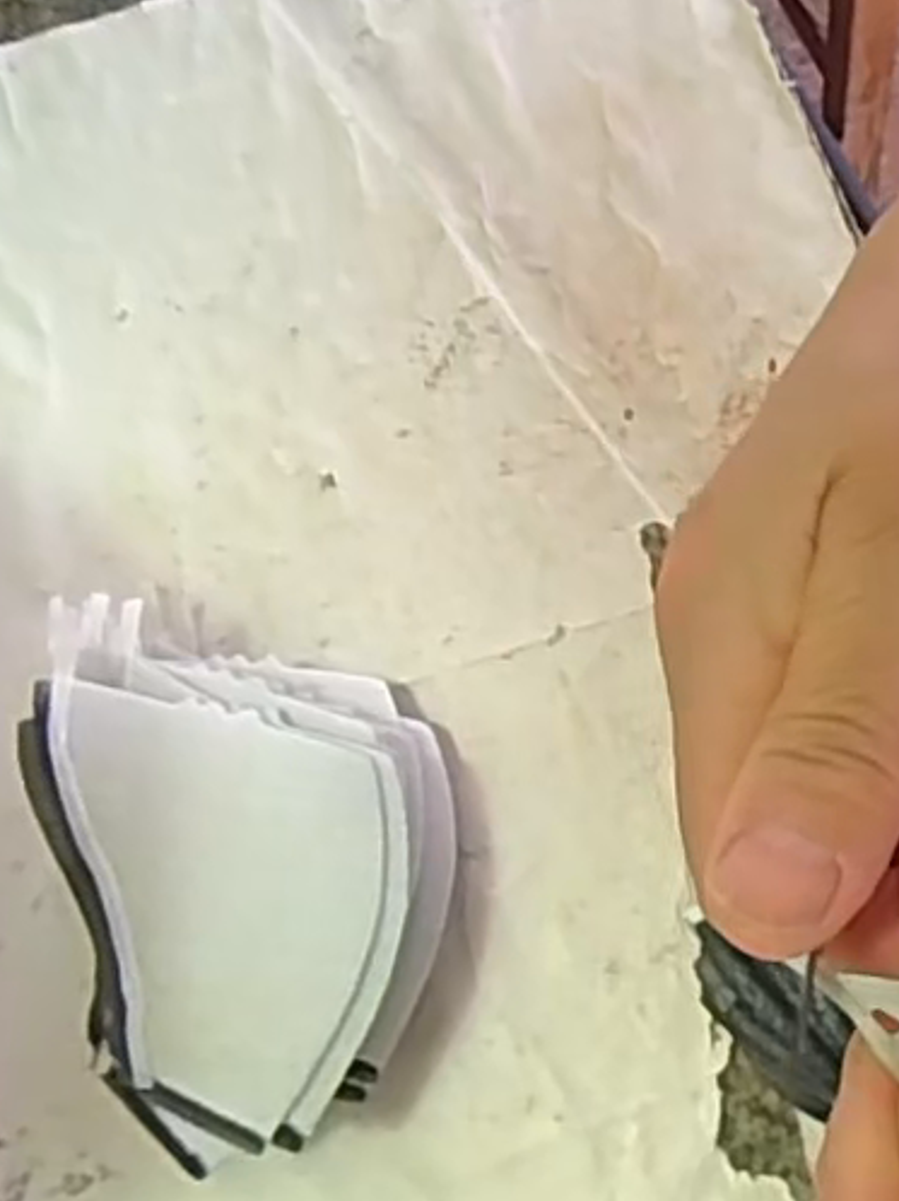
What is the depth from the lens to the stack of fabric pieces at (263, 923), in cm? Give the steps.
Opposite edges: (204, 653), (204, 1178)
True span across the line of sight ≈ 10.9 cm
Span in the image = 1178 - 653 = 525 px
Focal length ≈ 1380 px
Depth = focal length × true span / span in the image = 1380 × 10.9 / 525 = 28.7 cm
